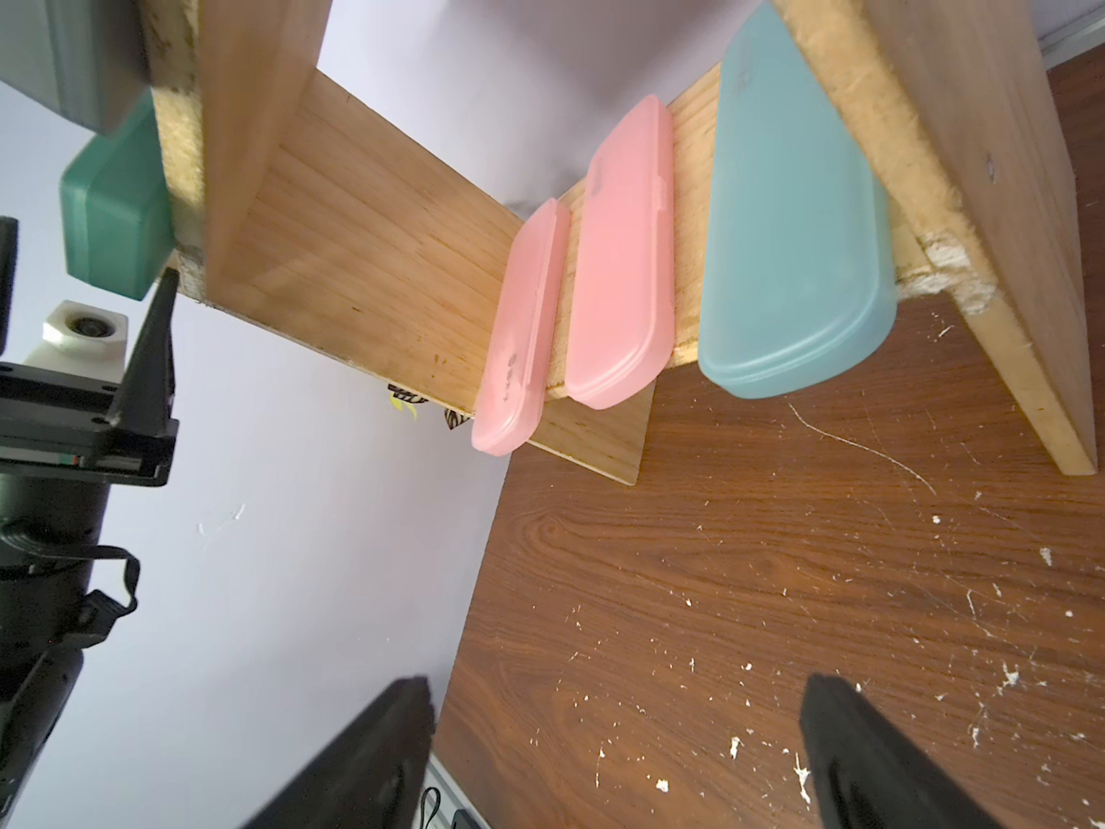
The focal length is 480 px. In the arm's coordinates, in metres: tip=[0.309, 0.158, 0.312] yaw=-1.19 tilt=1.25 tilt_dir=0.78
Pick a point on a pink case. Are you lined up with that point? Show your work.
Pink case: pixel (624, 276)
Spot straight below the gripper: (1028, 761)
Offset right in the picture ≈ -0.044 m
Offset up in the picture ≈ 0.210 m
Picture right, in the arm's axes = (cos(yaw), sin(yaw)) = (cos(-1.19), sin(-1.19)) = (0.372, -0.928)
Picture up, in the arm's axes = (-sin(yaw), cos(yaw)) = (0.928, 0.372)
Move = offset right * picture right + offset up * picture up = -0.044 * (0.372, -0.928) + 0.210 * (0.928, 0.372) = (0.179, 0.119) m
New position = tip + move = (0.309, 0.158) + (0.179, 0.119) = (0.488, 0.277) m
Distance to move = sqrt(0.179^2 + 0.119^2) = 0.215 m
Lined up (within 0.02 m)? 0.215 >= 0.02, so no
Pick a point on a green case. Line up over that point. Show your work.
Green case: pixel (112, 189)
Spot straight below the gripper: (1028, 761)
Offset right in the picture ≈ -0.156 m
Offset up in the picture ≈ 0.195 m
Picture right, in the arm's axes = (cos(yaw), sin(yaw)) = (cos(-1.19), sin(-1.19)) = (0.372, -0.928)
Picture up, in the arm's axes = (-sin(yaw), cos(yaw)) = (0.928, 0.372)
Move = offset right * picture right + offset up * picture up = -0.156 * (0.372, -0.928) + 0.195 * (0.928, 0.372) = (0.123, 0.217) m
New position = tip + move = (0.309, 0.158) + (0.123, 0.217) = (0.432, 0.375) m
Distance to move = sqrt(0.123^2 + 0.217^2) = 0.249 m
Lined up already (within 0.02 m)? 0.249 >= 0.02, so no
